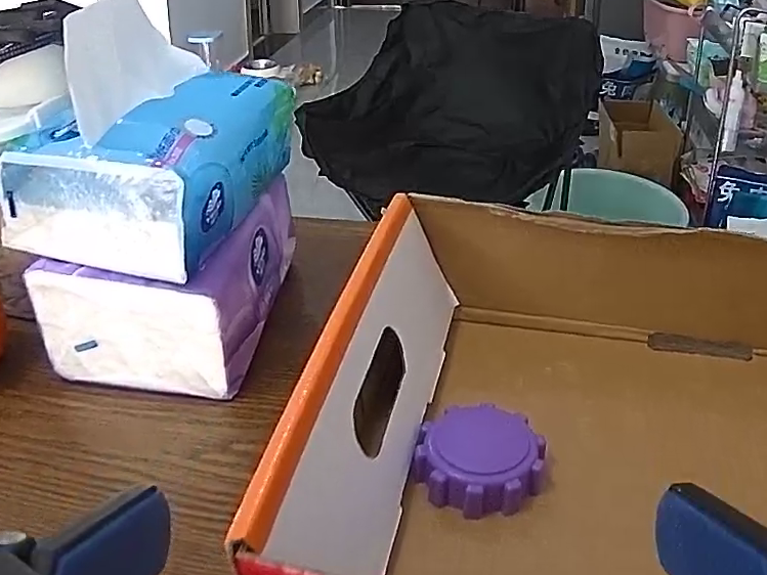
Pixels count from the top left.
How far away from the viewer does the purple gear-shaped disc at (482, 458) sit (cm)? approx. 29.1 cm
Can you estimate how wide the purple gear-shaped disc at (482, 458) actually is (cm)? approx. 5.3 cm
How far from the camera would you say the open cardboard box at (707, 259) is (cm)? approx. 35.3 cm
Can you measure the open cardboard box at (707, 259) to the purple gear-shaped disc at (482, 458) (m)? approx. 0.154 m
